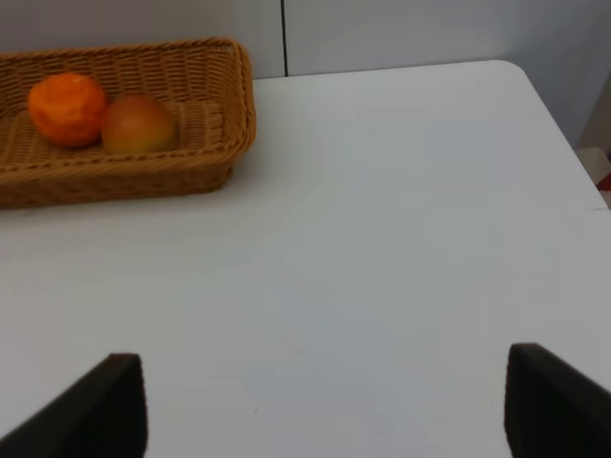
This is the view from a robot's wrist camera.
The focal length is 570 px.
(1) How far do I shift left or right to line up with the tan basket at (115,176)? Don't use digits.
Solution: Sixteen centimetres to the left.
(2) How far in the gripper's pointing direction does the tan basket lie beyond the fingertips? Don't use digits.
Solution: Thirty-seven centimetres.
